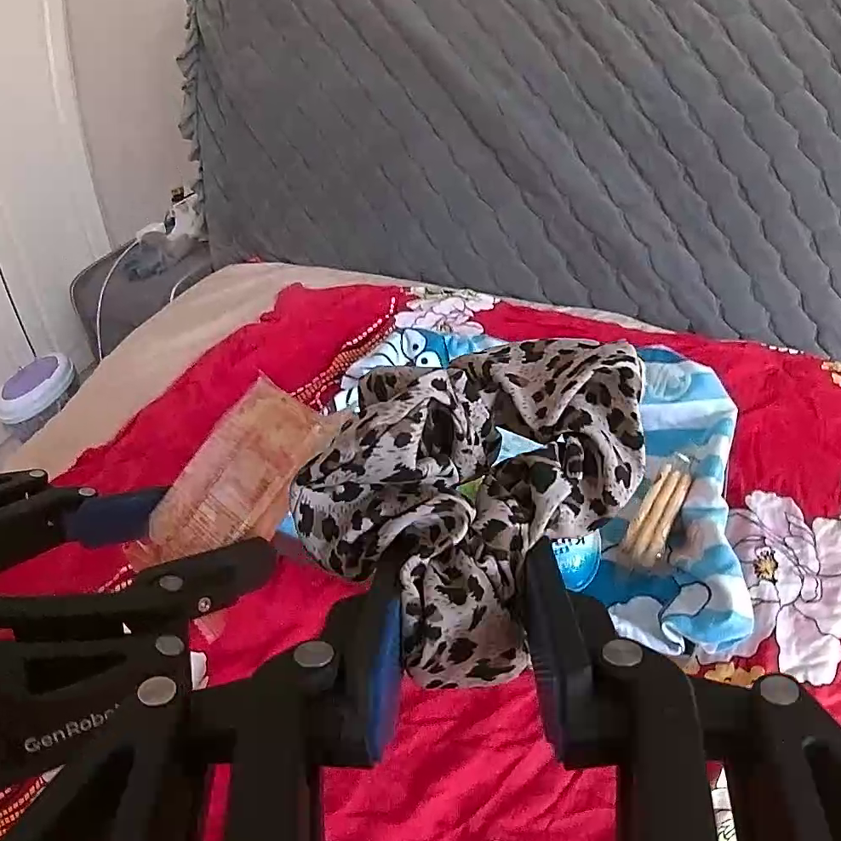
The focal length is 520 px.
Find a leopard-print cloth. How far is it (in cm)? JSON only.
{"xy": [420, 436], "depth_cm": 10.5}
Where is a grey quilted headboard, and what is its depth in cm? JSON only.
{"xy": [713, 113], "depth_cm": 46.8}
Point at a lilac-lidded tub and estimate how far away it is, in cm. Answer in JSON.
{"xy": [42, 386], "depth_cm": 88.3}
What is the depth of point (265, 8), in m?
0.553
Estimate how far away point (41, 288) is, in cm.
110.1
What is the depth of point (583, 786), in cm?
22.7
